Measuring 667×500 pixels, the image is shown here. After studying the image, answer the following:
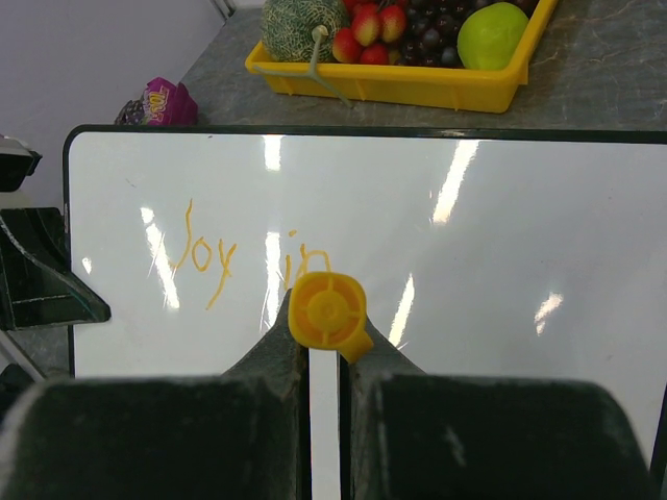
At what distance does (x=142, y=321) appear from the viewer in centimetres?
31.6

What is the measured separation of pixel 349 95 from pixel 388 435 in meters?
0.533

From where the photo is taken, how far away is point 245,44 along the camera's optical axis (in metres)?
0.729

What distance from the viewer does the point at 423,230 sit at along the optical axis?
0.750 feet

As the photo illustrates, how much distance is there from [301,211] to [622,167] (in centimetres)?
17.0

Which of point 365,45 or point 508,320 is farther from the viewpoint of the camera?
point 365,45

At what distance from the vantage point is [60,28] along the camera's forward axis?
650mm

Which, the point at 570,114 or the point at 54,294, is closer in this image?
the point at 54,294

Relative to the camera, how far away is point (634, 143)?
7.48 inches

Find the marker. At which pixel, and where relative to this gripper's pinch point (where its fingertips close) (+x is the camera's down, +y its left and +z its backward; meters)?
[328,310], offset (-0.006, -0.002, 0.066)

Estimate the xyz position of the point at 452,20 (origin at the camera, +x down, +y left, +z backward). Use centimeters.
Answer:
(-26.2, -13.8, -45.8)

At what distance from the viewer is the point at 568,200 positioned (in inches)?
7.89

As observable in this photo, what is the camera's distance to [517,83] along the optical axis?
0.419m

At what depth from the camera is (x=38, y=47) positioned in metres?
0.634

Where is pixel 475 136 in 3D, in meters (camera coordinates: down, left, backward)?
(-0.060, -0.076, -0.213)

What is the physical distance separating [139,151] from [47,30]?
1.751 feet

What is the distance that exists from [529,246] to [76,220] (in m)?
0.333

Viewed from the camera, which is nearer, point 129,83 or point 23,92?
point 23,92
